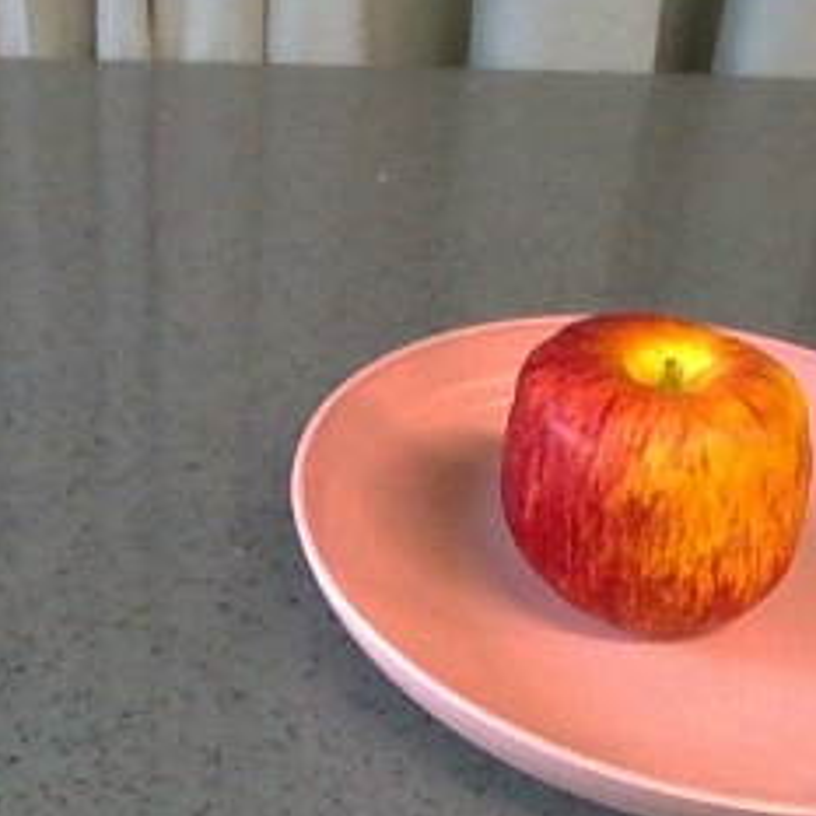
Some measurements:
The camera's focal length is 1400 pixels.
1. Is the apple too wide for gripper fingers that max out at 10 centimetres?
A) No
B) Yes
A)
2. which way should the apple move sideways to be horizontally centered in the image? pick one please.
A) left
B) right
A)
